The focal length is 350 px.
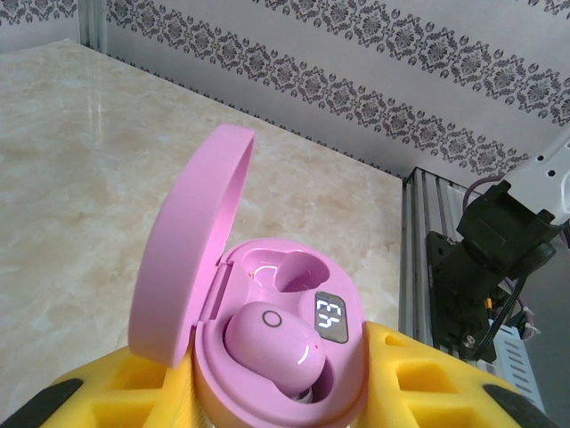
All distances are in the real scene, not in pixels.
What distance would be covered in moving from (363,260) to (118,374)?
40.7 centimetres

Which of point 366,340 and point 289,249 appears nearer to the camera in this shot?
point 366,340

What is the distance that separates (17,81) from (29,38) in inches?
6.02

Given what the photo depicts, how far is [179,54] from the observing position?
28.24 inches

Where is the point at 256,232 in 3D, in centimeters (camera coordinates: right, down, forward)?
(-2.8, 1.9, 42.9)

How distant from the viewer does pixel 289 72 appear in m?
0.673

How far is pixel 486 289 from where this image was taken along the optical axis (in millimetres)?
412

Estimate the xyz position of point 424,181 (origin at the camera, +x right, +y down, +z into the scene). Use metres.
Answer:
(0.277, -0.068, 0.667)

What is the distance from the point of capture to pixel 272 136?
627 millimetres

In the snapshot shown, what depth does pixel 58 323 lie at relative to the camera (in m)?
0.281

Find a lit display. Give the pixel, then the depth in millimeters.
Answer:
(332,316), 85 millimeters

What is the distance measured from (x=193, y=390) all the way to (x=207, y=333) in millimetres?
11

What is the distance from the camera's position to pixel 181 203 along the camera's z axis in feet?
0.201

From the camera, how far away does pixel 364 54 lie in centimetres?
61.6

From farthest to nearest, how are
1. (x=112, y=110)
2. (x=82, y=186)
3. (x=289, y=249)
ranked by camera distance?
1. (x=112, y=110)
2. (x=82, y=186)
3. (x=289, y=249)

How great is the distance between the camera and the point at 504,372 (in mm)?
374

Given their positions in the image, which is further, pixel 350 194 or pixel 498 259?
pixel 350 194

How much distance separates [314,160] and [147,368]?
0.559 m

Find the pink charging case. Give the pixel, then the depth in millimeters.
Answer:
(183, 259), 59 millimeters
